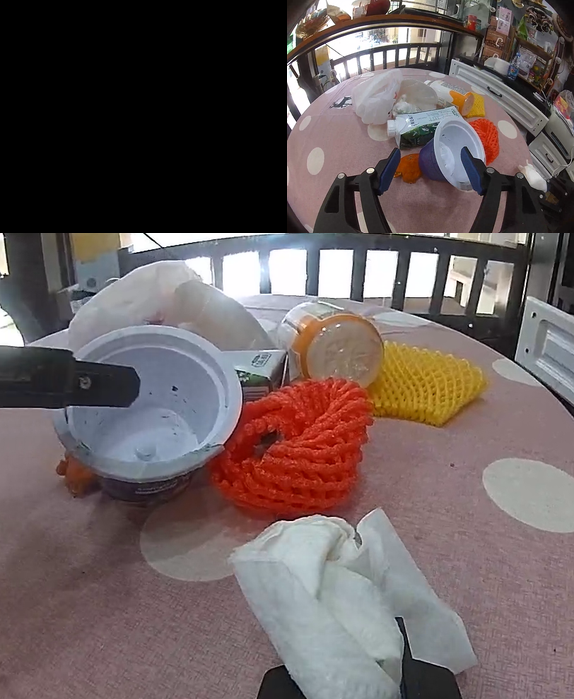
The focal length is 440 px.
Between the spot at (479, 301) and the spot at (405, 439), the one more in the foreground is the spot at (405, 439).
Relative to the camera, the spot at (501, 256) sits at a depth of 1219 mm.
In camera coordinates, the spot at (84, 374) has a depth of 162 mm.
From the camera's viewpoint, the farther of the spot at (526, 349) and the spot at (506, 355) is the spot at (506, 355).
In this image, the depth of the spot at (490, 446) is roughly 264 mm.
